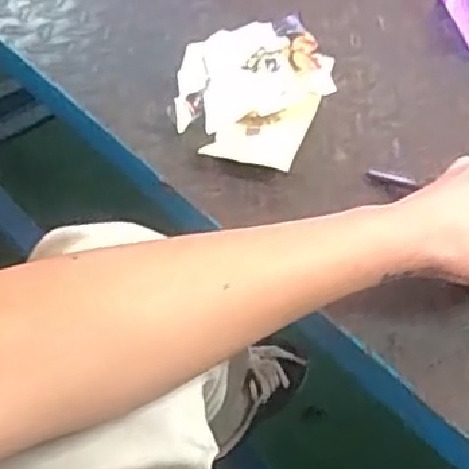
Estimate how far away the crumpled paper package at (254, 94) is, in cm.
58.0
